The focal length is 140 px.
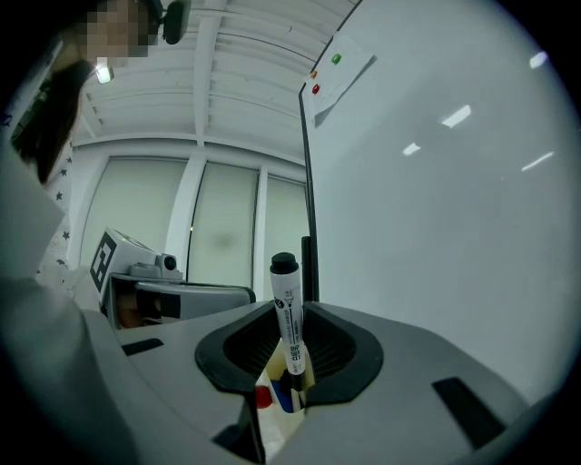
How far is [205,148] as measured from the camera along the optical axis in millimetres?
1481

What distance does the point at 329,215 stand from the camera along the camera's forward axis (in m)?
0.187

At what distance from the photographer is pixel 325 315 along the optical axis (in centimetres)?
7.6

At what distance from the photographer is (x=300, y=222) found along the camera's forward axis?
1.959 m

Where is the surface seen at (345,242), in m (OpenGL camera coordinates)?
(0.064, -0.013, -0.156)

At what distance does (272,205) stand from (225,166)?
0.858 meters

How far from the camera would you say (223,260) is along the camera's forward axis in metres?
1.505

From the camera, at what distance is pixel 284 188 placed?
1960 millimetres

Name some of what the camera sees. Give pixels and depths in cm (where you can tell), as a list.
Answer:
- black cap (284,263): 7.9 cm
- blue marker cap (282,400)
- red marker cap (261,397)

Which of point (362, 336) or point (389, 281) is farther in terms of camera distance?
point (389, 281)

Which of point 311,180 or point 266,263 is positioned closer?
point 311,180

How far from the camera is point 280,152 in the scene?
5.573 feet

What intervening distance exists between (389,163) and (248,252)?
1.675 meters

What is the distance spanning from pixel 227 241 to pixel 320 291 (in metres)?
1.592

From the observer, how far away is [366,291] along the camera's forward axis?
12.1 cm

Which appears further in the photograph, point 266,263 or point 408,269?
point 266,263

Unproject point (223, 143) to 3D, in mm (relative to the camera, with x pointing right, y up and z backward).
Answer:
(-877, 1131, -1502)

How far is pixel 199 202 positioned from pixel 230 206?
394mm
